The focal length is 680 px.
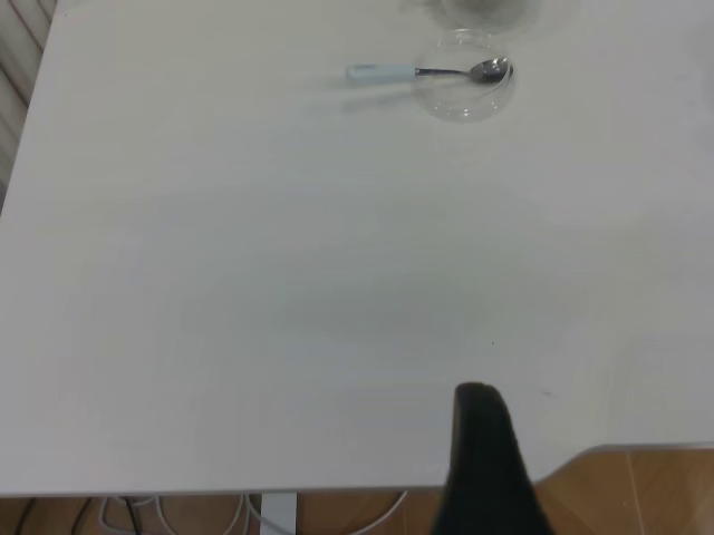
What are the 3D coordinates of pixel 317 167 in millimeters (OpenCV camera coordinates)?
(-38, -87, 550)

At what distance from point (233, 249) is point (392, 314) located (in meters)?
0.132

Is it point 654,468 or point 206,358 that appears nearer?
point 206,358

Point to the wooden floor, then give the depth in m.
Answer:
[647,490], 1.177 m

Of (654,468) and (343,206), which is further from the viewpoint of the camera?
(654,468)

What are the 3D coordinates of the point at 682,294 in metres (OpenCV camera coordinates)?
(0.225, 0.014, 0.489)

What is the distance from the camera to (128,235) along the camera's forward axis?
0.530 m

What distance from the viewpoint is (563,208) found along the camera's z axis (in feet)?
1.717

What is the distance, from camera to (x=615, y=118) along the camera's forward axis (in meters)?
0.557

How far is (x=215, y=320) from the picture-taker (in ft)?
1.629

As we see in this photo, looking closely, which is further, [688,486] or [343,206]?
[688,486]

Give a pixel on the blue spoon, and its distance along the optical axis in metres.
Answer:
(389, 73), 0.586 metres

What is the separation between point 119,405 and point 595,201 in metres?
0.377

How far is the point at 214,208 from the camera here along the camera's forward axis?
1.762 feet

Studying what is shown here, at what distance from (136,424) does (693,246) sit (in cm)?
41.5

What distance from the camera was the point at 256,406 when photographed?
1.535ft

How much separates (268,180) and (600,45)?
30.7 centimetres

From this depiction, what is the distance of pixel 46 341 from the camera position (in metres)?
0.495

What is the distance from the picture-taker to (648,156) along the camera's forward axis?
0.540 metres
